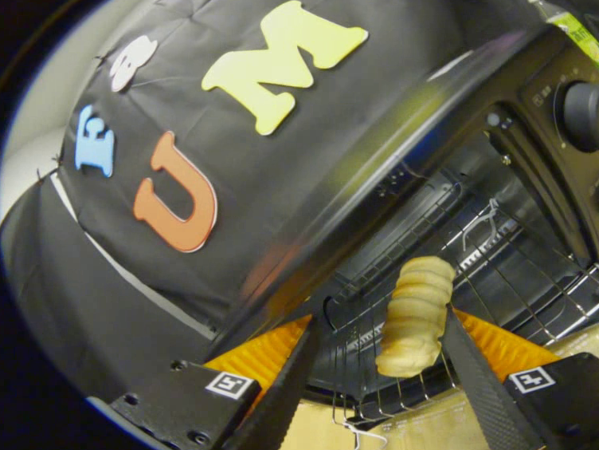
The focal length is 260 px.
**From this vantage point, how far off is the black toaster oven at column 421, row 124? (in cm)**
6.8

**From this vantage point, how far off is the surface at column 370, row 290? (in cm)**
29.5

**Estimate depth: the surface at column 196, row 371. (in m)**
0.077

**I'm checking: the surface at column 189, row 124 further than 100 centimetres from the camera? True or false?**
false

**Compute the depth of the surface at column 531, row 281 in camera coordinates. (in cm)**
12.6

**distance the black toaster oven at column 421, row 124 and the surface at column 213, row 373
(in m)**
0.120

